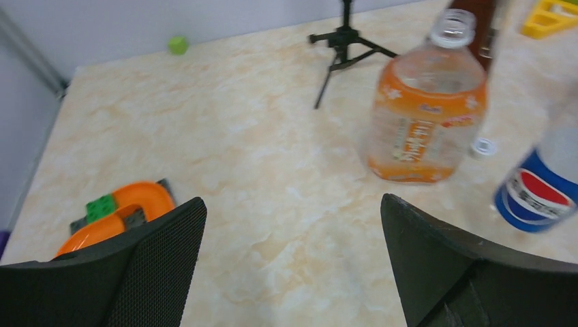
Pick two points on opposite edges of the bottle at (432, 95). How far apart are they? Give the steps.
Real span ~ 9.4 cm
Endpoints: (376, 89), (485, 102)
Span in pixels = sqrt((485 - 376)**2 + (102 - 89)**2) = 110 px
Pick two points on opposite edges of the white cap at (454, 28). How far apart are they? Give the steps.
Real span ~ 3.0 cm
Endpoints: (433, 27), (473, 29)
Span in pixels = sqrt((473 - 433)**2 + (29 - 27)**2) = 40 px
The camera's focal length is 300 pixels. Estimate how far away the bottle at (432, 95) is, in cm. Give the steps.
Distance = focal length * real span / span in pixels = 300 * 9.4 / 110 = 25.6 cm
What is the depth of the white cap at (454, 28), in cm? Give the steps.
Distance = focal length * real span / span in pixels = 300 * 3.0 / 40 = 22.5 cm
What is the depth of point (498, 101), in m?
0.438
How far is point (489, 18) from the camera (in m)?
0.371
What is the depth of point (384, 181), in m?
0.374
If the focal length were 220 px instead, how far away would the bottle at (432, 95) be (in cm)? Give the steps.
Distance = focal length * real span / span in pixels = 220 * 9.4 / 110 = 18.8 cm
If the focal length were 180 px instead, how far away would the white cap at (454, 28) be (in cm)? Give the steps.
Distance = focal length * real span / span in pixels = 180 * 3.0 / 40 = 13.5 cm
